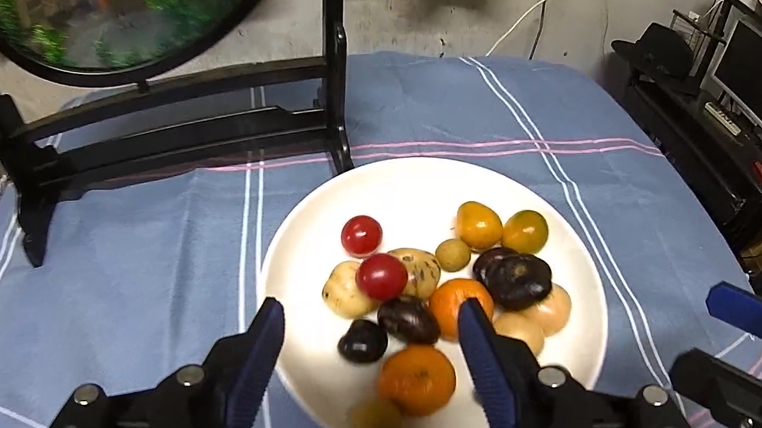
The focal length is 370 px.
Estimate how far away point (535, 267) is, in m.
0.233
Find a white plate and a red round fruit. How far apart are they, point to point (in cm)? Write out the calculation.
White plate: at (415, 197), depth ≈ 32.3 cm
Red round fruit: at (381, 276), depth ≈ 21.8 cm
Offset in the image plane ≈ 6.0 cm
Depth offset = 32.3 - 21.8 = 10.5 cm
Straight-line distance = √(offset in the image plane² + depth offset²) = √(6.0² + 10.5²) = 12.1 cm
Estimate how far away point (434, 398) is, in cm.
19.1
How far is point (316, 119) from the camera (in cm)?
34.5
